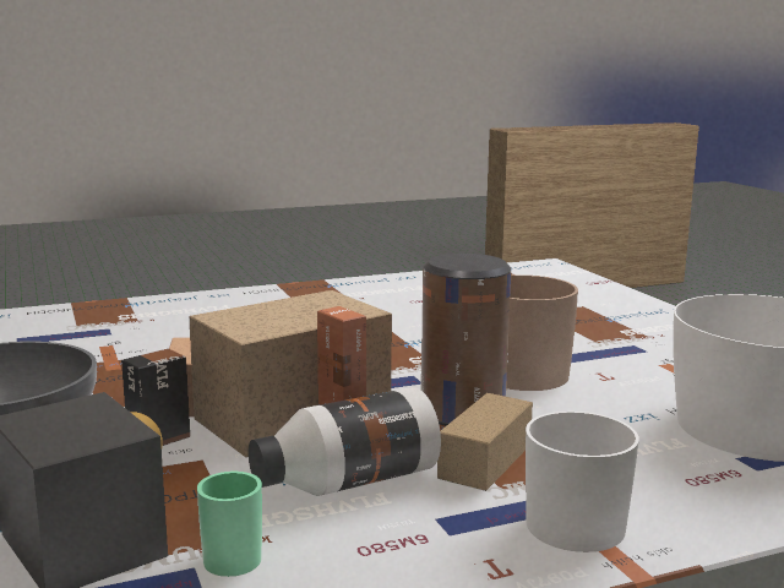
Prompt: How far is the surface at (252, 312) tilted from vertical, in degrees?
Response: 90

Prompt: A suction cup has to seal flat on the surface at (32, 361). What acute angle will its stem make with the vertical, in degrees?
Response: 72

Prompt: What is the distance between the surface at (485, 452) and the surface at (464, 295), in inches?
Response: 4.9

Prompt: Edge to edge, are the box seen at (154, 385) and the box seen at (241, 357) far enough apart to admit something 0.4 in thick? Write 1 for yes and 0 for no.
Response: 1

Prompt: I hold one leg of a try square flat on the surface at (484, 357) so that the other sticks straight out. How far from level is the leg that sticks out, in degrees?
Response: 0

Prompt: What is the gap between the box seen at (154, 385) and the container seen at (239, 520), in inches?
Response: 5.7

